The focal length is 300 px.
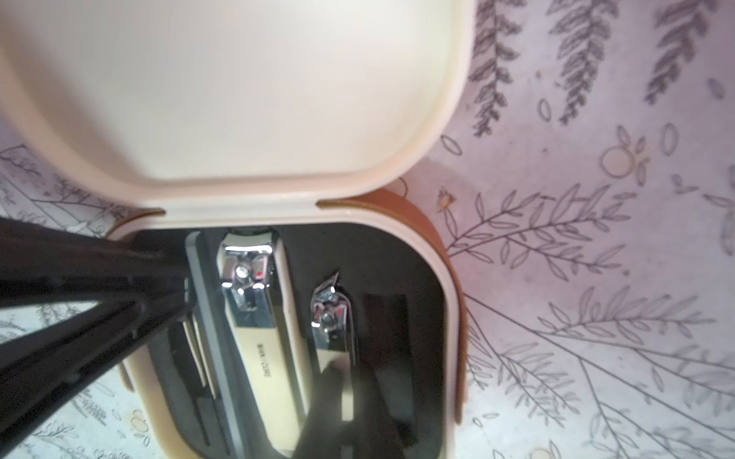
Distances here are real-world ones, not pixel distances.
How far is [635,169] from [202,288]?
0.122 m

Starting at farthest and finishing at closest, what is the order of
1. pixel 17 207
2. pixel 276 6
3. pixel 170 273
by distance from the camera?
pixel 17 207 → pixel 170 273 → pixel 276 6

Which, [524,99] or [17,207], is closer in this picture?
[524,99]

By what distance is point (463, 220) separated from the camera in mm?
89

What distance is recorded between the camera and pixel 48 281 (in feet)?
0.190

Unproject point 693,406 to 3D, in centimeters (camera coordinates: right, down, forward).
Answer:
(10.0, 5.1, 10.3)

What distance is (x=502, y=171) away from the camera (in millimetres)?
83

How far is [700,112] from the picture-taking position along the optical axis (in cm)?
7.4

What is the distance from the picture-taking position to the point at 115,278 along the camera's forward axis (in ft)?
0.233

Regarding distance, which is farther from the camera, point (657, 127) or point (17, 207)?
point (17, 207)

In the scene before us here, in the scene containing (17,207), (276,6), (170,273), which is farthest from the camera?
(17,207)

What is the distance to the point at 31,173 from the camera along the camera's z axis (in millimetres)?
97

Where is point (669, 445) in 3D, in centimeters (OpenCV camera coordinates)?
(9.9, 6.6, 10.9)

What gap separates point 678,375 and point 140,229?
161 mm

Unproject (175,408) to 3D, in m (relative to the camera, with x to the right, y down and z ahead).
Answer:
(-0.073, 0.063, 0.111)

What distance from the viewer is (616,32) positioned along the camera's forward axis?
70mm

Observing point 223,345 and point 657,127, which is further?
point 223,345

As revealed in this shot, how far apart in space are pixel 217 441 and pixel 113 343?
63mm

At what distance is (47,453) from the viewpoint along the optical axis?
158 millimetres

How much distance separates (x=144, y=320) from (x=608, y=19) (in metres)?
0.136

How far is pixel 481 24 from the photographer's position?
0.232 ft

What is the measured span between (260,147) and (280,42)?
2.3cm
